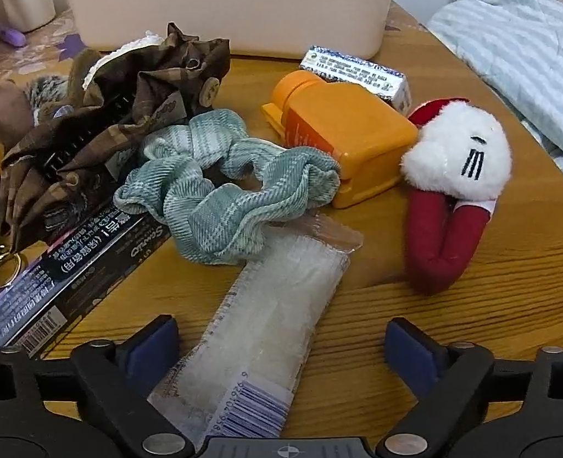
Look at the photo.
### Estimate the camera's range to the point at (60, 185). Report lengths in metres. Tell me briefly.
The depth of the point at (60, 185) is 0.143 metres.

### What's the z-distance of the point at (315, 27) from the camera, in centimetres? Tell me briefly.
The point at (315, 27) appears at a camera distance of 27.6 centimetres.

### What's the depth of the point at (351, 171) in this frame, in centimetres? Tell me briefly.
In this image, the depth of the point at (351, 171) is roughly 18.6 centimetres.

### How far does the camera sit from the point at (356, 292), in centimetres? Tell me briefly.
The point at (356, 292) appears at a camera distance of 17.6 centimetres.

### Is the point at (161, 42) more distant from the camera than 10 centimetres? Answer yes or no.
yes

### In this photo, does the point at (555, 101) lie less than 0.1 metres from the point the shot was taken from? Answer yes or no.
no

